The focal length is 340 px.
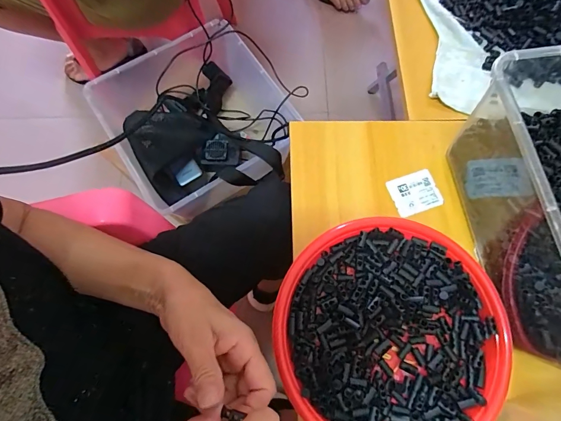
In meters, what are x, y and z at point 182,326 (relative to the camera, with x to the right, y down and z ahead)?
(-0.078, 0.093, 0.274)

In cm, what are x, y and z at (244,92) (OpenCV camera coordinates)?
(-8.3, -26.9, 78.1)

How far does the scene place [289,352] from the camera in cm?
35.7

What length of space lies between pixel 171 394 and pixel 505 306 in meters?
0.39

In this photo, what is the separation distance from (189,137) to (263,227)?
1.013 ft

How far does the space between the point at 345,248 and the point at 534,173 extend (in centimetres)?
18.9

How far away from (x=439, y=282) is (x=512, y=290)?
0.07 m

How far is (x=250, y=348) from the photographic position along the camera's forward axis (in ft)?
0.90

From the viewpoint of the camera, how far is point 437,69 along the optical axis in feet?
1.56

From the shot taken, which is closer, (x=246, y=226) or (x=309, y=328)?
(x=309, y=328)

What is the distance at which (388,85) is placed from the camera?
0.98 metres

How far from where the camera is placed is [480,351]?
360 mm

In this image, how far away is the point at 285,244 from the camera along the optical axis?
475mm

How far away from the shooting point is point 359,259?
0.39m

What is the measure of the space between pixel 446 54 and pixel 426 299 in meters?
0.34

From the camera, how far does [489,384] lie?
0.35m

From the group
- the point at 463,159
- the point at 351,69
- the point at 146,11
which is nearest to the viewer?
the point at 463,159

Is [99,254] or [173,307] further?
[99,254]

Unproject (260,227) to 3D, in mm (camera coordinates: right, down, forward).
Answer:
(-29, 25, 481)

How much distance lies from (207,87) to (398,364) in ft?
2.11

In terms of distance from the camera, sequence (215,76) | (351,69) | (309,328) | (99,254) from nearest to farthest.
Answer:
1. (99,254)
2. (309,328)
3. (215,76)
4. (351,69)

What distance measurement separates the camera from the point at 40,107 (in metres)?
1.03
